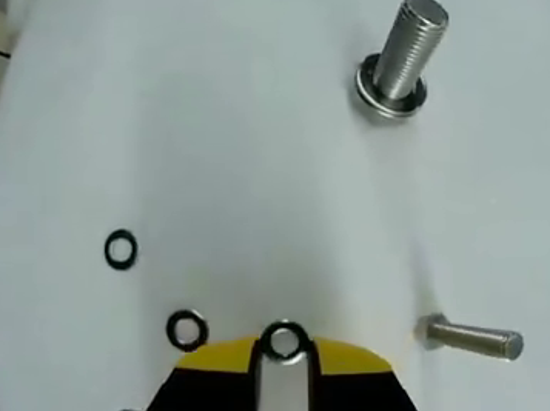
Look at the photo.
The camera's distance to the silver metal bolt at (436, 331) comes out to 11.4cm.
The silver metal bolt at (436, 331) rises 6.1cm from the table.
